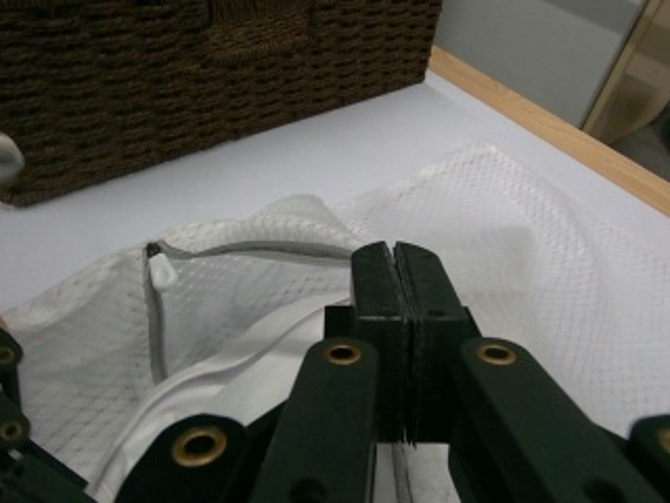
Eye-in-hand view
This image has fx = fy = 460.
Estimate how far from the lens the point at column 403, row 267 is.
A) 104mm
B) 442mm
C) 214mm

A

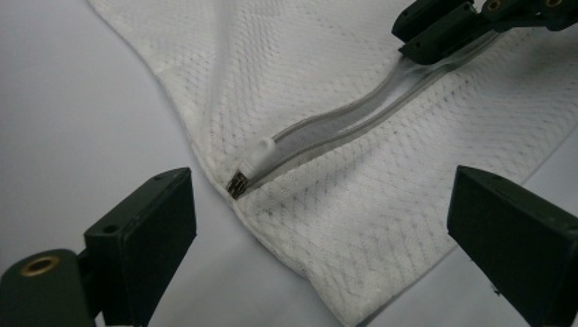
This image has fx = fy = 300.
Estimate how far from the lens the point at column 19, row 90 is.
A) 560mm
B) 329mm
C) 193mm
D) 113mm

C

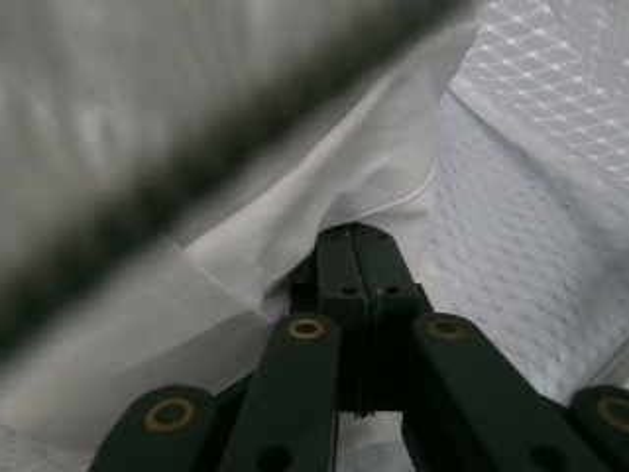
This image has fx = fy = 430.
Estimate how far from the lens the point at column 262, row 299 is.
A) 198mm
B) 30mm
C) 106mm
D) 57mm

C

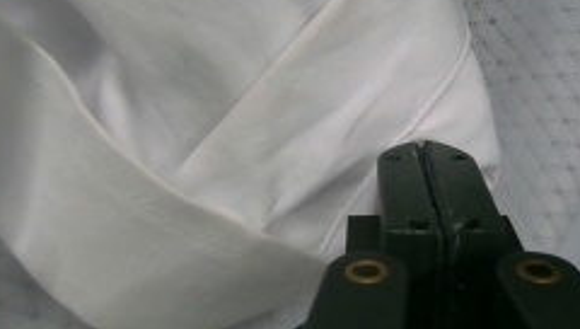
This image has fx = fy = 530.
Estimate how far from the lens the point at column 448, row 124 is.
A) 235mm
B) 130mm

B

